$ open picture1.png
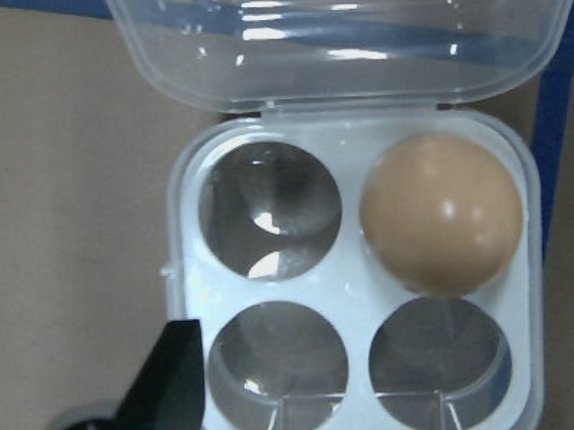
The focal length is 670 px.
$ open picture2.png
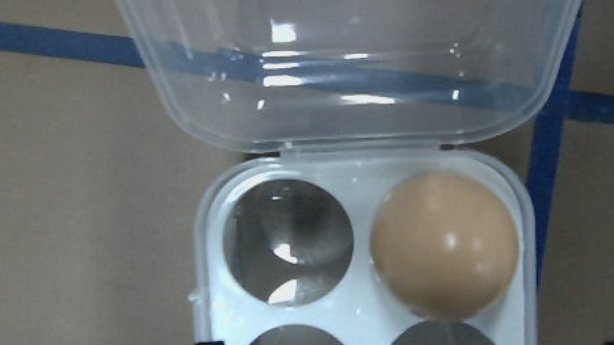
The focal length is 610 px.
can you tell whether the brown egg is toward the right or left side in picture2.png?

right

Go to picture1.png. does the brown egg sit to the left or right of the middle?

right

